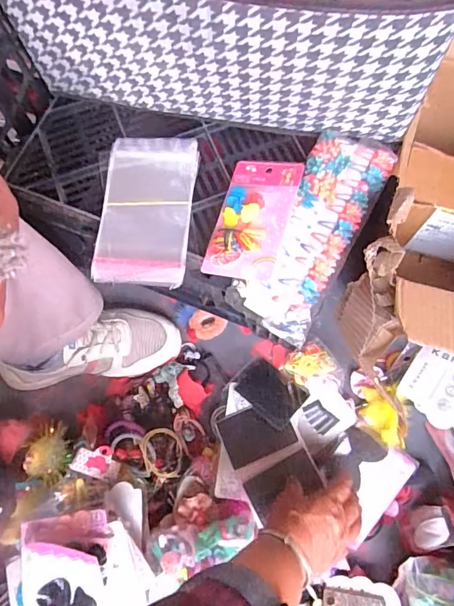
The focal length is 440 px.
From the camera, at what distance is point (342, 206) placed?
17.83 inches

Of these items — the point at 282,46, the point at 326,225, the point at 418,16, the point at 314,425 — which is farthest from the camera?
the point at 314,425

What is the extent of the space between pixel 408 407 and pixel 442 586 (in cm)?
20.2

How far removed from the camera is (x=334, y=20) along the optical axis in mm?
322

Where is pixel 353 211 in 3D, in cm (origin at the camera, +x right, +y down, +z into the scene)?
(12.9, -9.4, 44.5)

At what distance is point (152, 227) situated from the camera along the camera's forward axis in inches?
18.62

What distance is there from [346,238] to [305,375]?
0.731 feet

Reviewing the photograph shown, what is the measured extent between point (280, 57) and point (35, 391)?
1.735 feet

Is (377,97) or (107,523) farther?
(107,523)

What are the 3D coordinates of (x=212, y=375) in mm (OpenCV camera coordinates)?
(-19, 97, 606)

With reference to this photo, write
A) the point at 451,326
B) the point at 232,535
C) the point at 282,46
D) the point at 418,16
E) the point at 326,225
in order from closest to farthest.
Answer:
1. the point at 418,16
2. the point at 282,46
3. the point at 451,326
4. the point at 326,225
5. the point at 232,535

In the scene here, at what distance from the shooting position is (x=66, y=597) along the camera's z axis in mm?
463

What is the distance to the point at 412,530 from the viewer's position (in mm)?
531

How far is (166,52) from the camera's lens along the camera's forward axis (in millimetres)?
395

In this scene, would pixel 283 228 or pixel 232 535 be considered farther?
pixel 232 535

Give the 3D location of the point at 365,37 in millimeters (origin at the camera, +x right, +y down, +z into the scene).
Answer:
(108, -207, 335)

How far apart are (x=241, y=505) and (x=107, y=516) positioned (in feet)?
0.498

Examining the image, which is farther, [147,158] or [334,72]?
[147,158]

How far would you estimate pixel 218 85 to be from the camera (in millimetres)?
427

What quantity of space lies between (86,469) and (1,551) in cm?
12.7

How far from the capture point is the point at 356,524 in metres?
0.487

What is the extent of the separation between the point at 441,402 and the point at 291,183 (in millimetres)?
329

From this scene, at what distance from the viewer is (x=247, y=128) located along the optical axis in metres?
0.504
